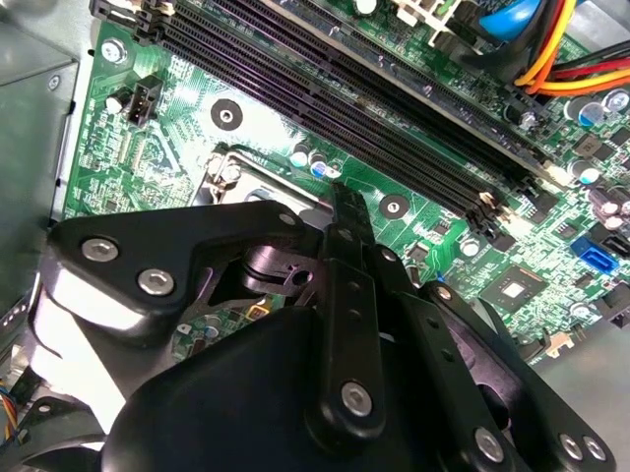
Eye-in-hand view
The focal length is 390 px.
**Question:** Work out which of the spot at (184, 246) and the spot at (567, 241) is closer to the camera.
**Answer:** spot at (184, 246)

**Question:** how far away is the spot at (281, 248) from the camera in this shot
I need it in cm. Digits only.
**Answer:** 11.0

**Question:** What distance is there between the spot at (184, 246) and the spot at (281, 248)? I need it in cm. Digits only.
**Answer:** 3.2

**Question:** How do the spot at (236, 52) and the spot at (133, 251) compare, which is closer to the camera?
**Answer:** spot at (133, 251)

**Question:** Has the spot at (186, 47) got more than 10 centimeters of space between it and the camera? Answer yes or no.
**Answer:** yes

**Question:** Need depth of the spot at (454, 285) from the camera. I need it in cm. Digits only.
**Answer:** 18.0

